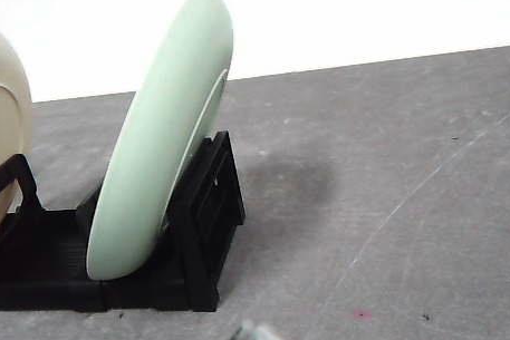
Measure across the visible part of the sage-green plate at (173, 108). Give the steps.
Real size ≈ 17.5 cm
Edge pixels: (92, 278), (225, 5)
Apparent size = √((225 − 92)² + (278 − 5)²) = 304 px
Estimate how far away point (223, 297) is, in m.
0.34
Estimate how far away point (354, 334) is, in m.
0.29
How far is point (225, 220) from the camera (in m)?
0.38
